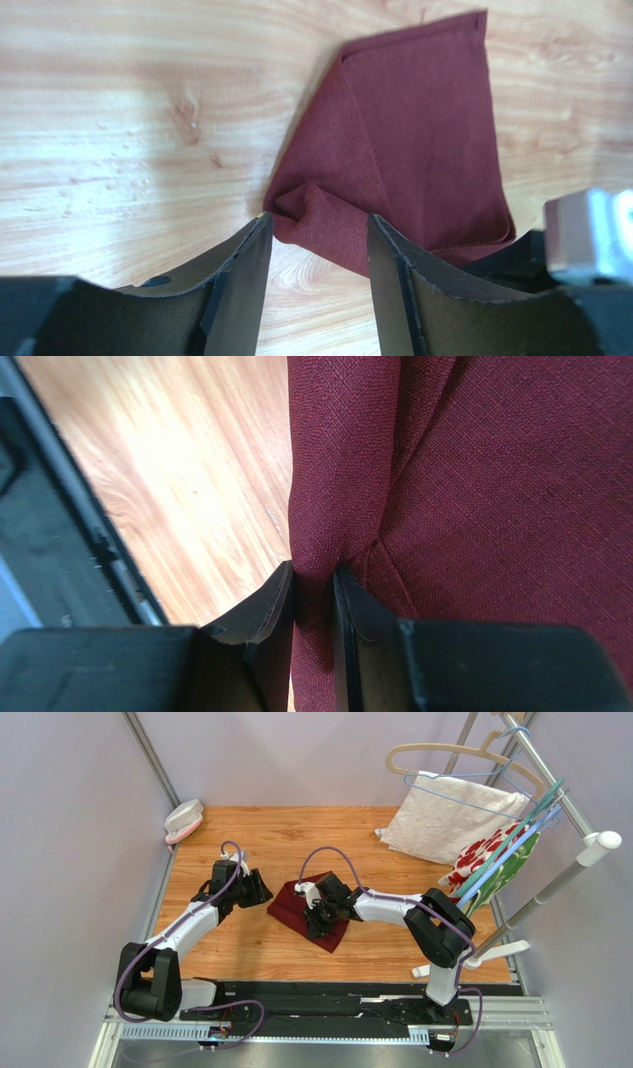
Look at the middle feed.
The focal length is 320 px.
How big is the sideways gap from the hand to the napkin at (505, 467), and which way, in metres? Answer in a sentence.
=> Lining my fingers up with the napkin at (505, 467) takes a sideways move of 0.072m to the right.
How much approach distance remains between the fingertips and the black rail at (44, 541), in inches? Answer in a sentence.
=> In the gripper's forward direction, the gap from the tips to the black rail at (44, 541) measures 3.0in.
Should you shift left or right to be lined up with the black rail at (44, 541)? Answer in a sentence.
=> Measured against the claw, the black rail at (44, 541) lies left.
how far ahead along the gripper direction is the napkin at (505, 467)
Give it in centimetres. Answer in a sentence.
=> Ignoring sideways offset, the napkin at (505, 467) is ahead of the fingertips along the gripper's axis by 1.2cm.
